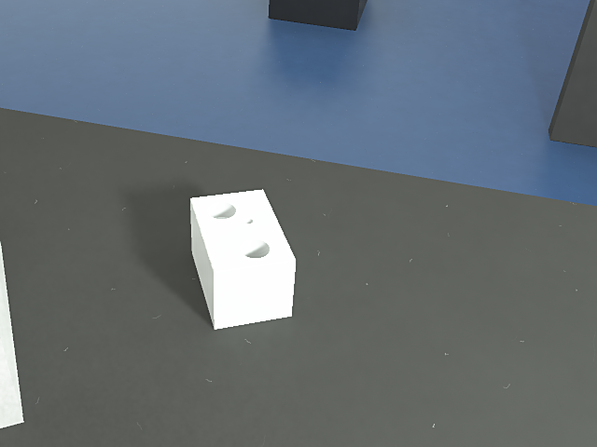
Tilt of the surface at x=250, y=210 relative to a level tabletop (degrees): 0
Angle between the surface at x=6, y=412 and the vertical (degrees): 0
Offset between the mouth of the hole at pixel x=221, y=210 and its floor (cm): 1.4
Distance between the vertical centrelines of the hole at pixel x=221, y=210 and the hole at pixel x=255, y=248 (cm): 5.1
